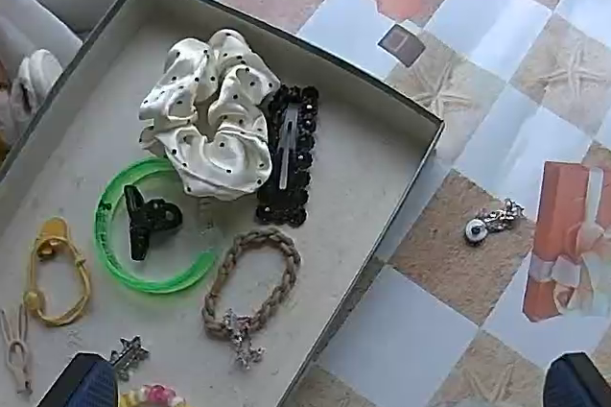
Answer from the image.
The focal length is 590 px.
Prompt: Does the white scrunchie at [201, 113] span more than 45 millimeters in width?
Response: Yes.

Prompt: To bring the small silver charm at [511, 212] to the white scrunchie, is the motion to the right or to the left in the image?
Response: Left.

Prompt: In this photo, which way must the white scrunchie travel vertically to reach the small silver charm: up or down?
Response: Down.

